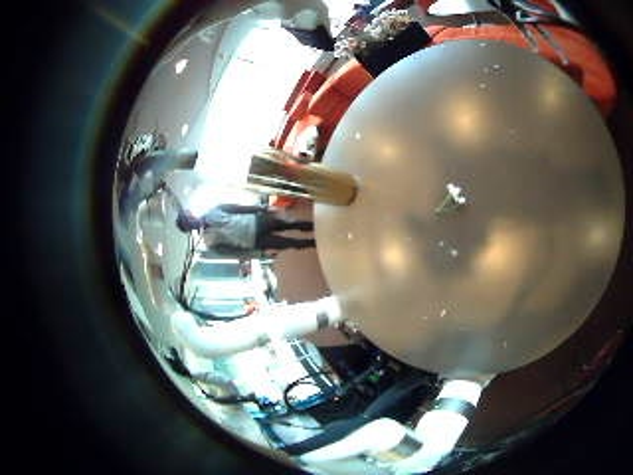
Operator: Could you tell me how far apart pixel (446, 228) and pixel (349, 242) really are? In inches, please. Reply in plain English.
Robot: The Euclidean distance from pixel (446, 228) to pixel (349, 242) measures 10.6 inches.
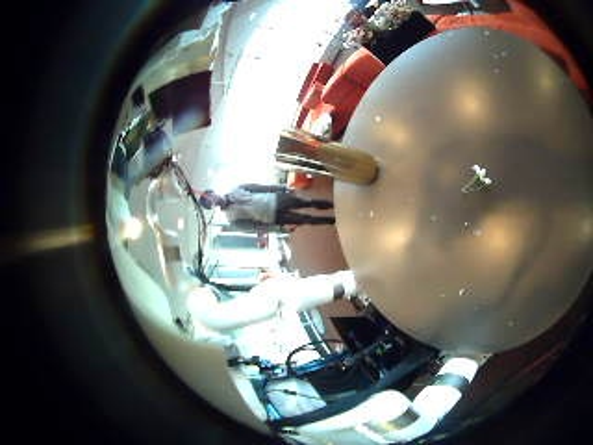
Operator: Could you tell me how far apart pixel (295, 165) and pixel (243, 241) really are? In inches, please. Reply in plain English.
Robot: The Euclidean distance from pixel (295, 165) to pixel (243, 241) measures 233.3 inches.
